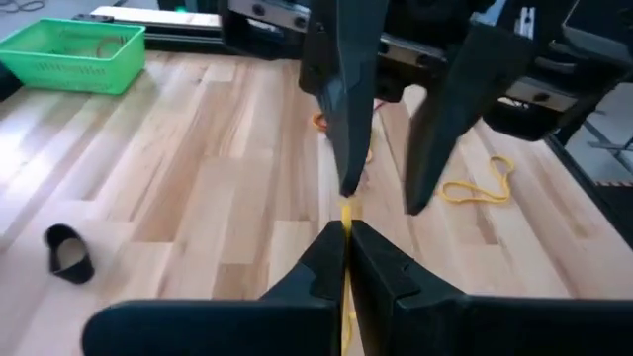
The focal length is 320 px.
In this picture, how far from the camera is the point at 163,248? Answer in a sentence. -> The depth at the point at 163,248 is 0.281 meters.
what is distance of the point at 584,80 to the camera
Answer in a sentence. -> The camera's distance to the point at 584,80 comes out to 0.148 meters.
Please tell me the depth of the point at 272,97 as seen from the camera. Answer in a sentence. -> The point at 272,97 is at a depth of 0.464 meters.
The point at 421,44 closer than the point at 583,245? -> Yes.
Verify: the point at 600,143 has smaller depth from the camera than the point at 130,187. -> No.
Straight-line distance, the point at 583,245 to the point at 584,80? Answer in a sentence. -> The distance from the point at 583,245 to the point at 584,80 is 0.248 meters.
